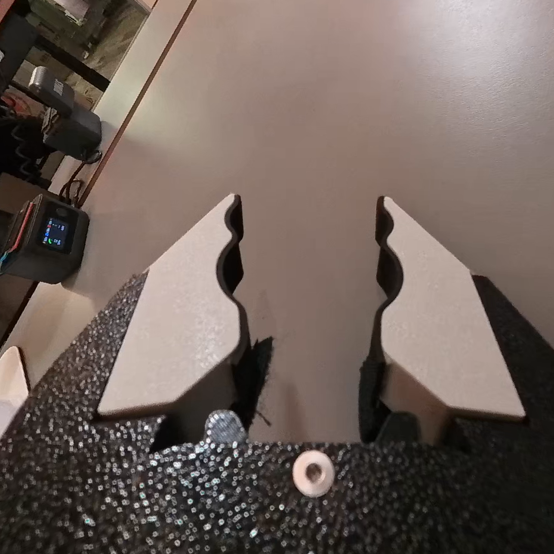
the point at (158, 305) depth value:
87 millimeters
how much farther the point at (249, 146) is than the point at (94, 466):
184 millimeters
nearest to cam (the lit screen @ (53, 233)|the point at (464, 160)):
the point at (464, 160)
